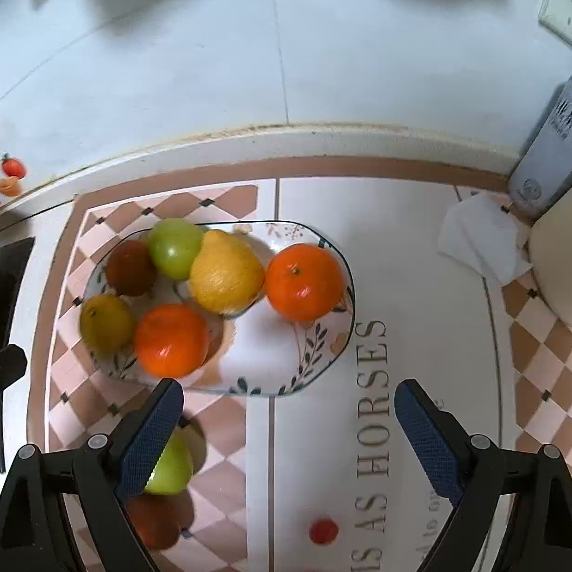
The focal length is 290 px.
Prompt: quick one: x, y, z of the white tissue from the camera in cm? axes x right, y down, z forward.
Response: (21.9, -7.0, 26.3)

Prompt: Using a camera-centered coordinate system with x right, y down, z forward, where is the lemon, in cm?
Response: (-4.7, -2.3, 21.3)

Prompt: Give three numbers, x, y, z, in cm: the position of the green apple relative to the camera, with axes x right, y down, z forward.
Response: (-9.9, -4.8, 23.3)

Prompt: Express the location of the yellow citrus relative to the camera as a 3D vector in cm, with the axes being x right, y down, z forward.
Response: (-15.9, 1.7, 21.6)

